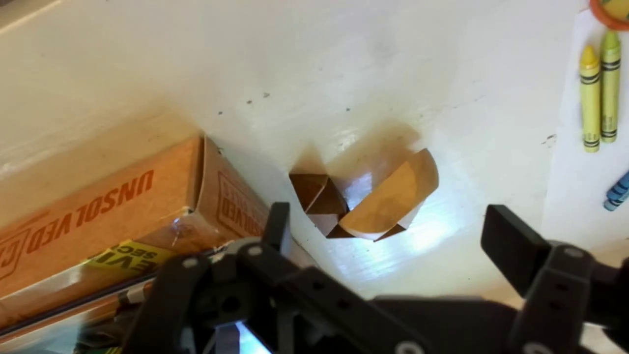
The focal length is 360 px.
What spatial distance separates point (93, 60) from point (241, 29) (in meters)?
0.064

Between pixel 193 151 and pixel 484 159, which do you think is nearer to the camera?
pixel 193 151

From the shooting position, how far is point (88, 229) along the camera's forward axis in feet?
0.556

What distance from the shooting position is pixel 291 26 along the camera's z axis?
0.516 feet

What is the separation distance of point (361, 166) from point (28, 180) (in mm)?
184

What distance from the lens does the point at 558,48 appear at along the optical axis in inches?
7.46

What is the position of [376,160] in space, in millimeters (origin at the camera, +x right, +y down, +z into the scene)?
(37, -11, 224)

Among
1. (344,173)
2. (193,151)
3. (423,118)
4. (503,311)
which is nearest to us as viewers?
(503,311)

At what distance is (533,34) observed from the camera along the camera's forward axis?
0.593 ft

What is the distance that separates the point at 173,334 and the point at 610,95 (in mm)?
252

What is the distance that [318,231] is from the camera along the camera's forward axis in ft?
0.877

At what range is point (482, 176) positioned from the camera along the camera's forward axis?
0.254 m

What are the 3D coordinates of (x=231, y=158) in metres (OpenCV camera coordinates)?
(-0.049, -0.011, 0.203)

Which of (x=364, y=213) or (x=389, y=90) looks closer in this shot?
(x=389, y=90)

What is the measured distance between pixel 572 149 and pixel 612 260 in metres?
0.236

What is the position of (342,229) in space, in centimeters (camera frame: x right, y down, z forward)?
(1.7, 3.4, 23.9)

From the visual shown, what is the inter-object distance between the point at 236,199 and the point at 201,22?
86 mm

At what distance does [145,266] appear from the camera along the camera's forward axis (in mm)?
178

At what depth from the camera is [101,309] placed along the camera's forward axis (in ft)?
0.591

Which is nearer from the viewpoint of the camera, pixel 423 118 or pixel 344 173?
pixel 423 118

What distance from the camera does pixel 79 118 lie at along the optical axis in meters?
0.171

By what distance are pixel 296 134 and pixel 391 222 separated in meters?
0.075

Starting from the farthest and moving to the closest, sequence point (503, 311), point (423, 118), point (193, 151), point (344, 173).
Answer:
point (344, 173), point (423, 118), point (193, 151), point (503, 311)
